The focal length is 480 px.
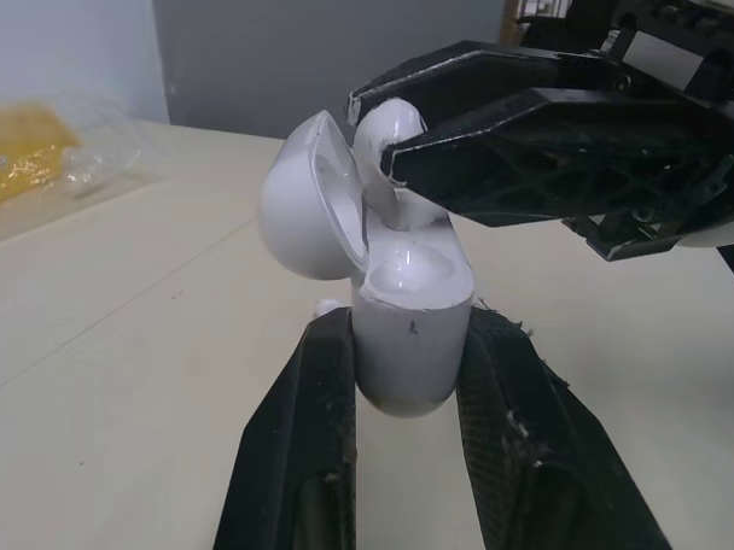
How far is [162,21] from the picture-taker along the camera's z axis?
820 millimetres

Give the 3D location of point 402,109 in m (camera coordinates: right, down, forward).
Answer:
(0.006, -0.030, 0.086)

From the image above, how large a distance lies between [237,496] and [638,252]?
0.400ft

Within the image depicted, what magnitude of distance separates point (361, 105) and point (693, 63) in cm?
7.7

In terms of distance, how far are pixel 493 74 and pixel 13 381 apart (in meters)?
0.27

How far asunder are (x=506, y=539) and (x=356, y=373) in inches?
1.35

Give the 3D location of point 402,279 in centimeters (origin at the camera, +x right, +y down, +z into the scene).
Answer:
(0.6, 0.1, 7.6)

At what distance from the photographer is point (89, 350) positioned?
0.26m

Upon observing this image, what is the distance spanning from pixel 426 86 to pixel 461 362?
0.195 ft

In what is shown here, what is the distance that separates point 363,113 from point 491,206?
0.03 m

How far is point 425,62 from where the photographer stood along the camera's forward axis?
104mm

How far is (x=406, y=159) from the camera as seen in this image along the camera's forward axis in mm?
80

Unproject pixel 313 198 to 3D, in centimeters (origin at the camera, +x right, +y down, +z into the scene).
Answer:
(-0.8, -1.1, 7.1)

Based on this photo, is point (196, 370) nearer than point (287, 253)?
No

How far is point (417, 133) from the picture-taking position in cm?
8.4

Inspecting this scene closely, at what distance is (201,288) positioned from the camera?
32.1 cm

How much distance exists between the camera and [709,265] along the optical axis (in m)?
0.36

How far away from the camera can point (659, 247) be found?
0.13 metres

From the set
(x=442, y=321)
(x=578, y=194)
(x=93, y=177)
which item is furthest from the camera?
(x=93, y=177)

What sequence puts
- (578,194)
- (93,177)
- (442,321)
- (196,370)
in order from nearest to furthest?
(442,321)
(578,194)
(196,370)
(93,177)

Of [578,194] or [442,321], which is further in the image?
[578,194]

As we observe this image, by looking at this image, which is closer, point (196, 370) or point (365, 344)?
point (365, 344)

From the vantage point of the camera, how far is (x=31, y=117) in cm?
48.4
